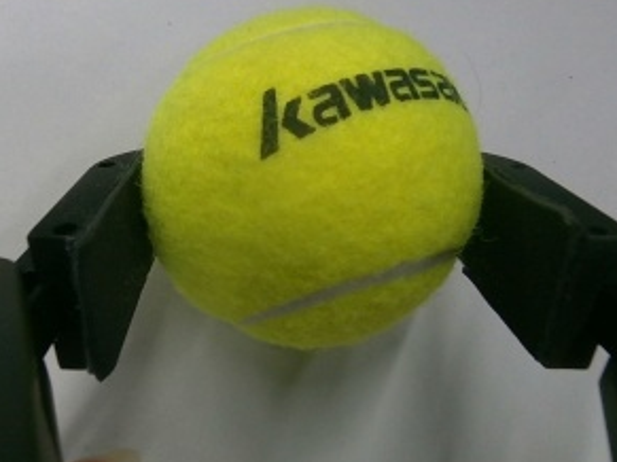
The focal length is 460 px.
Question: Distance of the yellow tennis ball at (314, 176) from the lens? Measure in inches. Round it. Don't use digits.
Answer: three inches

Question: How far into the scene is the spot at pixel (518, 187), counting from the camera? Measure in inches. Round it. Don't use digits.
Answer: four inches

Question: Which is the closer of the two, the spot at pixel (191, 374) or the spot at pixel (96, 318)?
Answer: the spot at pixel (96, 318)

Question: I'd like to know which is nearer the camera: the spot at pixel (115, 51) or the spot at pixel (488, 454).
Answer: the spot at pixel (488, 454)

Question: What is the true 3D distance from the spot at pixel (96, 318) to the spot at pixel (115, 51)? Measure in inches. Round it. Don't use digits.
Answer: four inches

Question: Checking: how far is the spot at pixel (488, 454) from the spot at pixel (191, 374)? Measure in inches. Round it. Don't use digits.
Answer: three inches

